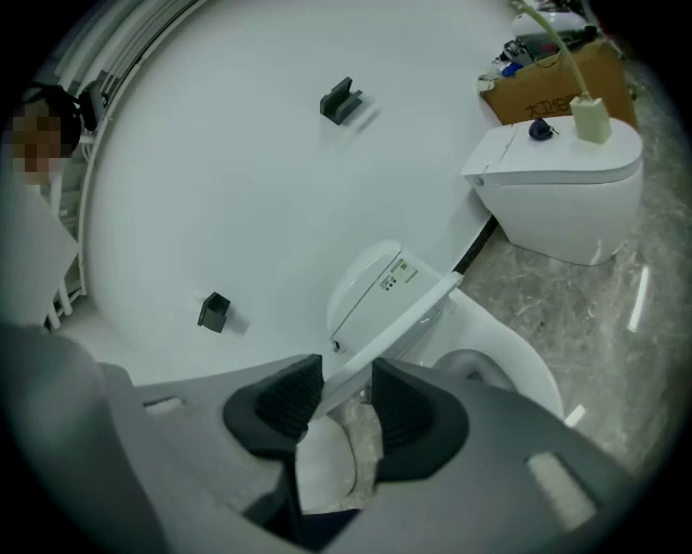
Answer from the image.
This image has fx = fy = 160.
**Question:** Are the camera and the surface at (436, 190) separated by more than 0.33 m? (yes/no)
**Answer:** yes

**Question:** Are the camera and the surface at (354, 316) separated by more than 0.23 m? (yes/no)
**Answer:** yes

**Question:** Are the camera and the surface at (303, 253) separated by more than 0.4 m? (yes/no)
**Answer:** yes

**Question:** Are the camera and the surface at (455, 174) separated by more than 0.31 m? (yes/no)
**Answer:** yes

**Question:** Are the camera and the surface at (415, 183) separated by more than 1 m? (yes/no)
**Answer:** no

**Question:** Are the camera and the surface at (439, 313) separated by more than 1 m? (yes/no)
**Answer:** no

